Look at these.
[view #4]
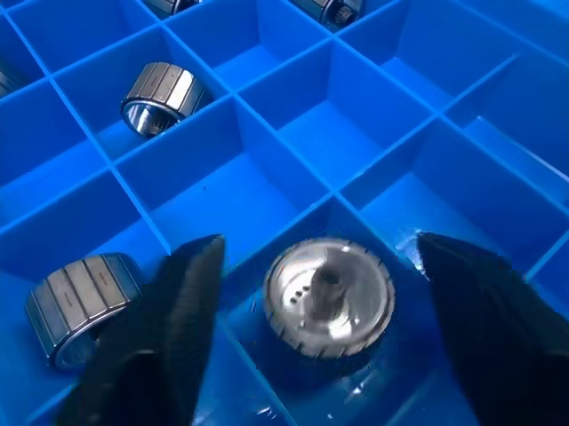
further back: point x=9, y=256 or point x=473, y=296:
point x=9, y=256
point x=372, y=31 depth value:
16 cm
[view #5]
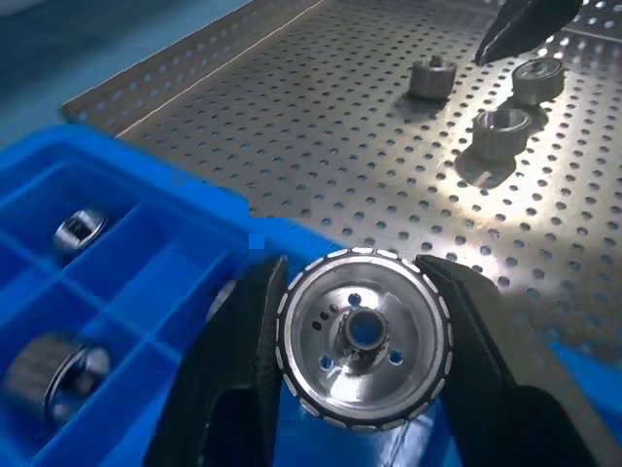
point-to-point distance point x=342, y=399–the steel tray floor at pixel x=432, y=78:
29 cm
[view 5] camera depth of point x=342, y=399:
8 cm
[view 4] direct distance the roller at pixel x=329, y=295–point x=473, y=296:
3 cm
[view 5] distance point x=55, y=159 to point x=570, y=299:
28 cm
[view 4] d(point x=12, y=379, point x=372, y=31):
19 cm
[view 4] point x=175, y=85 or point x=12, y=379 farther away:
point x=175, y=85
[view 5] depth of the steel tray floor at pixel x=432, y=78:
30 cm
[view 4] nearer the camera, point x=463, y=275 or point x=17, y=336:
point x=463, y=275
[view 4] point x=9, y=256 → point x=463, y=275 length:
14 cm
